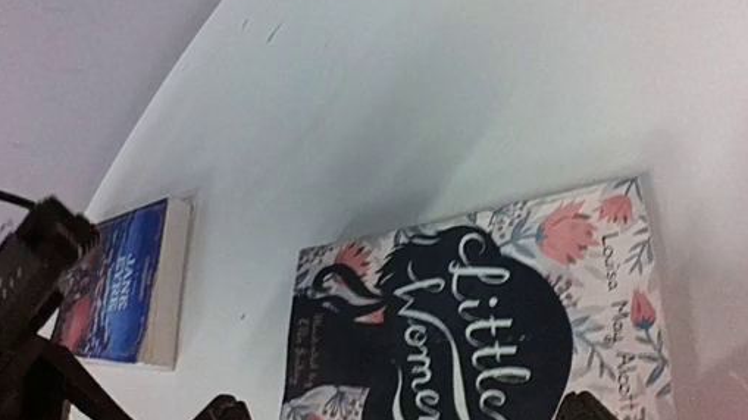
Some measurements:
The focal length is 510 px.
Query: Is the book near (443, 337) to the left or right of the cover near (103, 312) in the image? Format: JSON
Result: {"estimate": "right"}
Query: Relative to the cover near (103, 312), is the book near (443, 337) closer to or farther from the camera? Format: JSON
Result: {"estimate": "closer"}
